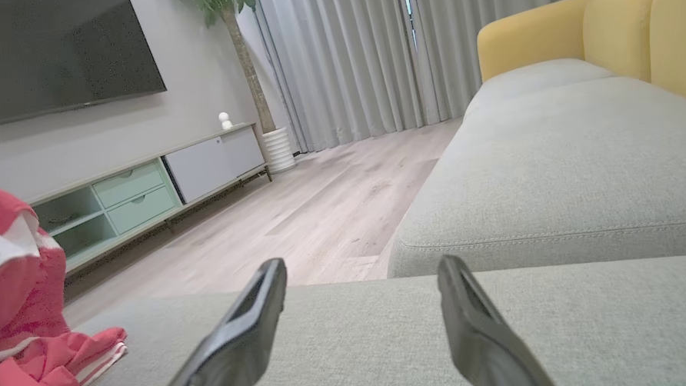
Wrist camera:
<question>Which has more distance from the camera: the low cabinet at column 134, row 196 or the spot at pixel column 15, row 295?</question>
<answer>the low cabinet at column 134, row 196</answer>
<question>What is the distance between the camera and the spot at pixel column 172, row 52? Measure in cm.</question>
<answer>291.3 centimeters</answer>
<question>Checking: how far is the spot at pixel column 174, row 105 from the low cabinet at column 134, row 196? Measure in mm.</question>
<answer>981 millimeters</answer>
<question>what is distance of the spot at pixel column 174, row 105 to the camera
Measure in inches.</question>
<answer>112.1 inches</answer>
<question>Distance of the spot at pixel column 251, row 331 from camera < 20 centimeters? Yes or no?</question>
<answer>yes</answer>
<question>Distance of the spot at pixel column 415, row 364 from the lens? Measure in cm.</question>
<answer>24.0 centimeters</answer>
